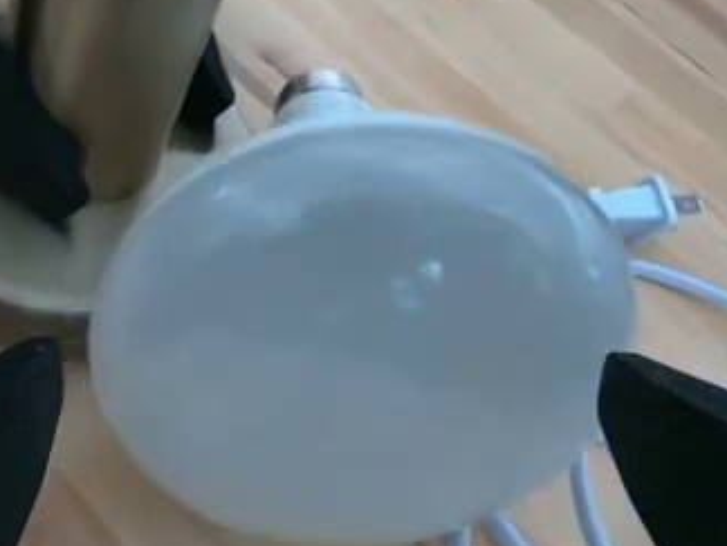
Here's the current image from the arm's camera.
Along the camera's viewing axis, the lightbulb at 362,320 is eleven centimetres out.
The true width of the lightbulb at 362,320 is nine centimetres.
